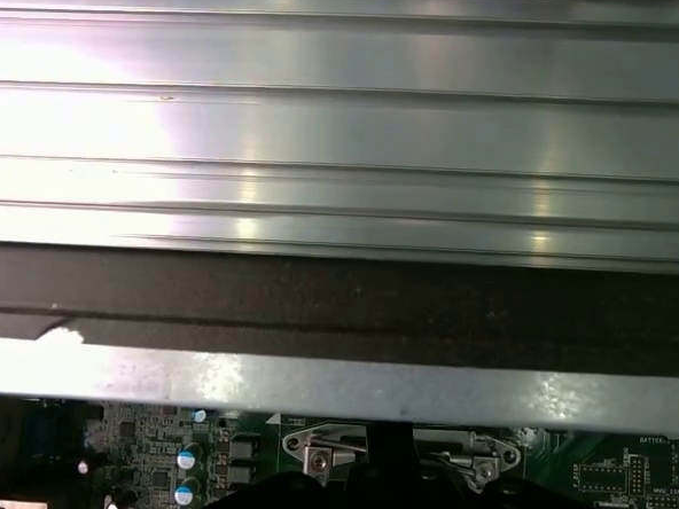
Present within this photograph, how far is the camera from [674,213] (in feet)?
0.753

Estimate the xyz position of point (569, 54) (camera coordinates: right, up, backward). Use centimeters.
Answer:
(11.7, 10.2, -22.9)

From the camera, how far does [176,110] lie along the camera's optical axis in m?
0.239

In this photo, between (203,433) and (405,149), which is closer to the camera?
(203,433)

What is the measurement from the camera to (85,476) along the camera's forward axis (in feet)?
0.642

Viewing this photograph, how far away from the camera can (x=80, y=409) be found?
8.00 inches

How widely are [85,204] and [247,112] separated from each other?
0.101 meters

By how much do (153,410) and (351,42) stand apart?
20.3cm

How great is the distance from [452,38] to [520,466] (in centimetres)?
20.7

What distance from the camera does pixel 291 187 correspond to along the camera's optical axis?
23.9 centimetres

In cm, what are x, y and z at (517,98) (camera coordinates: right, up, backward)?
(9.0, 7.9, -22.9)

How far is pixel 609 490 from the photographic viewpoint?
191mm

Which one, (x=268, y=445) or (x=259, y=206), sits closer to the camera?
(x=268, y=445)

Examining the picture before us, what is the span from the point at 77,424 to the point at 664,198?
30.5cm

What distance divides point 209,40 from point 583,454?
26.8 cm

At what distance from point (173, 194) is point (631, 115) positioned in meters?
0.239

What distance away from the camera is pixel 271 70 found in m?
0.237

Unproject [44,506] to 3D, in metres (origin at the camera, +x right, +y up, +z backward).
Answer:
(-0.113, -0.096, -0.172)

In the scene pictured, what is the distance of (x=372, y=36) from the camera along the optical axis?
235 millimetres

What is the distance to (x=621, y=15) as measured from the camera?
0.747 ft
